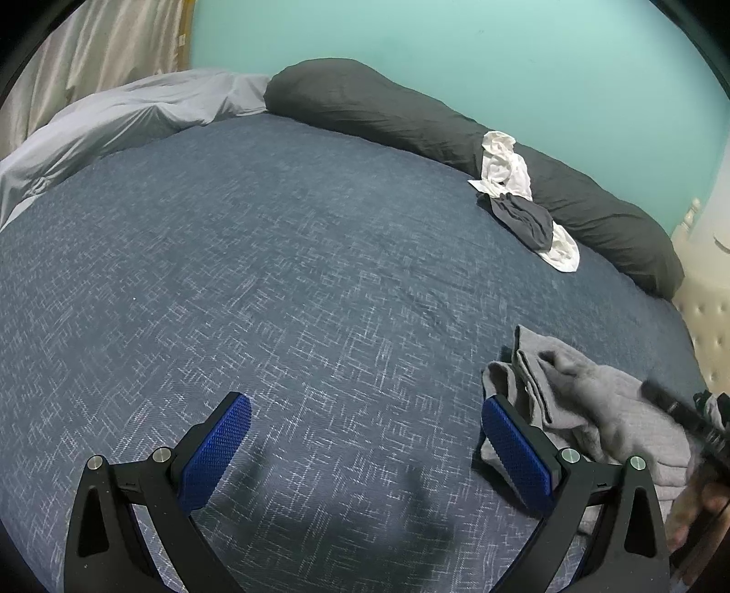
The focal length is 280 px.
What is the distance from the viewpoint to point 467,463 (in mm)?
189

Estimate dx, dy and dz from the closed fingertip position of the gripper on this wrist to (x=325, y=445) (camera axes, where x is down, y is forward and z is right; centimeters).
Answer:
(5.6, 4.2, -2.6)

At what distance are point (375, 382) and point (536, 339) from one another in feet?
0.559

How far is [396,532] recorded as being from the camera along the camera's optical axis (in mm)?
143

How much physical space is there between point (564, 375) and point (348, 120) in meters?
0.825

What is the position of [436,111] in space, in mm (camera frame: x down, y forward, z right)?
(-630, 704, 225)

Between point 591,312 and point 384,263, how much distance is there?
456mm

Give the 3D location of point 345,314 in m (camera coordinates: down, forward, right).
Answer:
(0.003, 0.256, -0.018)

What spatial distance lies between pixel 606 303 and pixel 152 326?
827mm

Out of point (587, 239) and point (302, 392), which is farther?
point (587, 239)

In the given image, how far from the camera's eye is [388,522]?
0.147 m

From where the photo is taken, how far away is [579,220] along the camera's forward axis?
2.270 feet

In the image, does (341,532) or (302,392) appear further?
(302,392)

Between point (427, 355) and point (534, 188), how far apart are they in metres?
0.773

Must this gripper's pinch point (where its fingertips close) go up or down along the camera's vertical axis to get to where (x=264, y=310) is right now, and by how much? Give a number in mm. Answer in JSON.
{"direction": "up", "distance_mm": 35}

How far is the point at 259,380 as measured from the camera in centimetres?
18.9

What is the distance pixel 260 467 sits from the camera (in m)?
0.149

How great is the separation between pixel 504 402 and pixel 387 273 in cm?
23.2

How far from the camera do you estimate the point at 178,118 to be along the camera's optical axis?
1.612 feet

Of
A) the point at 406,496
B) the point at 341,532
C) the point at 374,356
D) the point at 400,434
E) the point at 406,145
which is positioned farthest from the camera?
the point at 406,145

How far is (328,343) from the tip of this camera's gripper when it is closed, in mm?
103

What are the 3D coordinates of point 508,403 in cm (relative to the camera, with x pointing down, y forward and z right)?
(3.7, 9.8, 5.7)

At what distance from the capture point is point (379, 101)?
0.675 metres

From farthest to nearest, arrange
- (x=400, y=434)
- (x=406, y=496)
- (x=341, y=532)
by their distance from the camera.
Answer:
(x=400, y=434) > (x=406, y=496) > (x=341, y=532)

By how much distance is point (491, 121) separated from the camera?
814 mm

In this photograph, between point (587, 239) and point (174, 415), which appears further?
point (587, 239)

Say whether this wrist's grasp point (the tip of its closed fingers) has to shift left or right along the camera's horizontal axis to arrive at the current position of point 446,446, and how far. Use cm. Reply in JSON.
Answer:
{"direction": "right", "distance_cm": 6.4}
